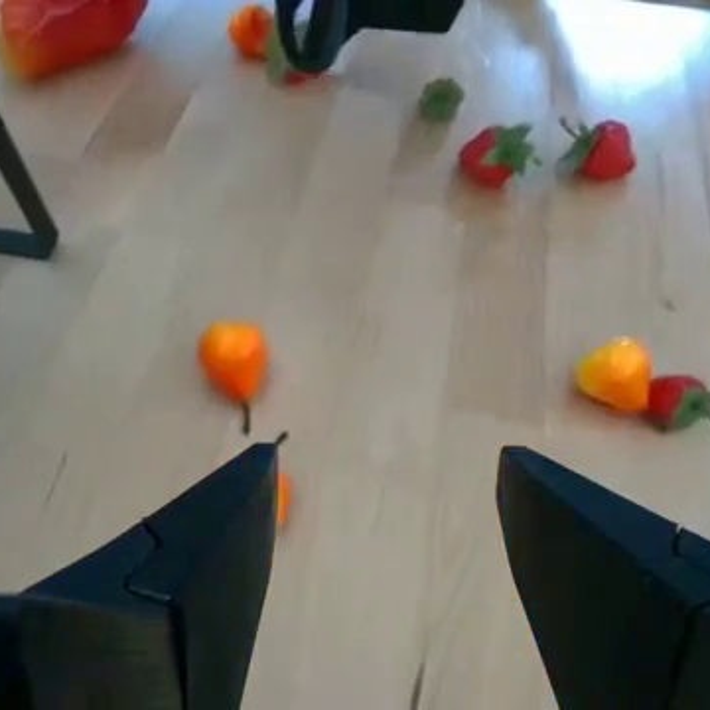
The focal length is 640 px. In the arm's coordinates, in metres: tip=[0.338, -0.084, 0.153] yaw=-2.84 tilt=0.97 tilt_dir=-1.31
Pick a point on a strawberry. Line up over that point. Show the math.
Strawberry: pixel (600, 158)
Where the gripper would land: (330, 659)
Gap right in the image ≈ 0.157 m
Gap up in the image ≈ 0.265 m
Image right, in the arm's axes = (cos(yaw), sin(yaw)) = (cos(-2.84), sin(-2.84)) = (-0.955, -0.297)
Image up, in the arm's axes = (-sin(yaw), cos(yaw)) = (0.297, -0.955)
Move = gap right · image right + gap up · image up = 0.157 · (-0.955, -0.297) + 0.265 · (0.297, -0.955) = (-0.071, -0.300) m
Target = tip + move = (0.338, -0.084) + (-0.071, -0.300) = (0.267, -0.384) m
Length of the move = √((-0.071)² + (-0.300)²) = 0.308 m
Lined up already (within 0.02 m)? 0.308 ≥ 0.02, so no
